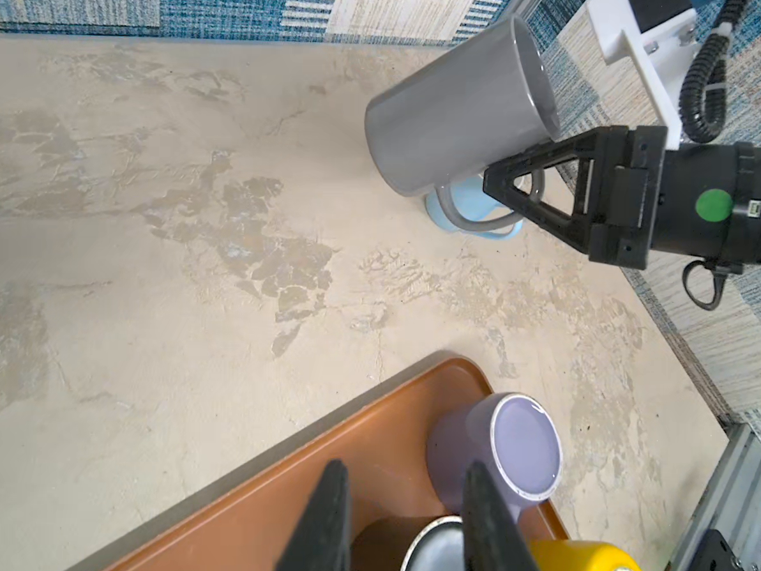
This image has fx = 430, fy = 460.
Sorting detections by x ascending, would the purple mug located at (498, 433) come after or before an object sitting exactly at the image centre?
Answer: after
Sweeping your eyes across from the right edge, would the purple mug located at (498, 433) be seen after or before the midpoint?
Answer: before
